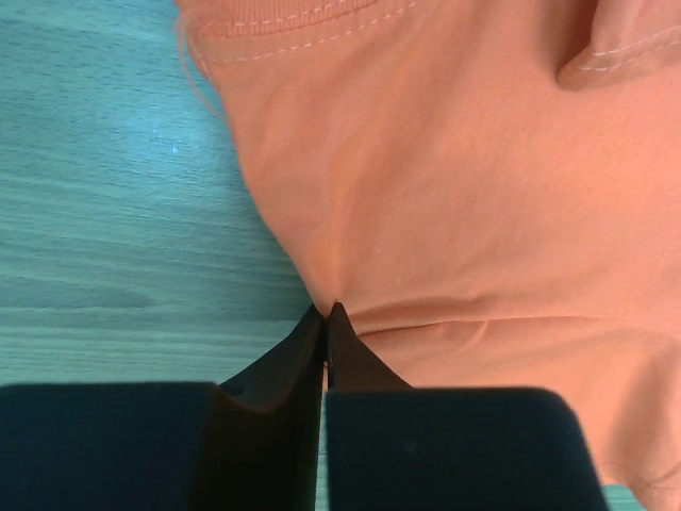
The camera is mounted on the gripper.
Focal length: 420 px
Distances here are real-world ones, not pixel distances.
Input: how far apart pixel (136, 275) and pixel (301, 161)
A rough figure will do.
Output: 0.07 m
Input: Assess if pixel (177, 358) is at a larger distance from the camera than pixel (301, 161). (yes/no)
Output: yes
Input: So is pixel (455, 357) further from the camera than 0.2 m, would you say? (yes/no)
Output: no
